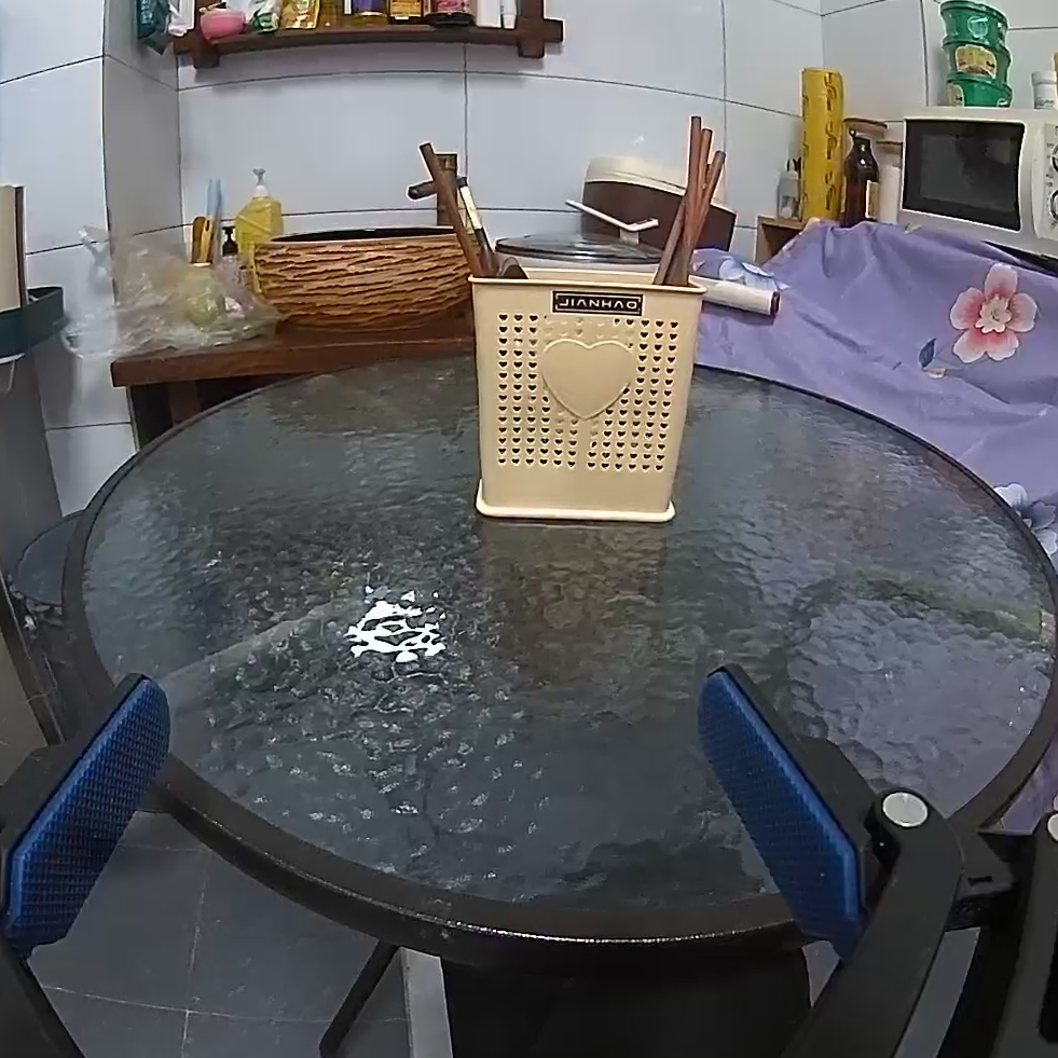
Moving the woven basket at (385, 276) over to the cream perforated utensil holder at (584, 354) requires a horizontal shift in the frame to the right.
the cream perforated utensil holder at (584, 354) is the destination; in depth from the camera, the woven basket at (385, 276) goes closer
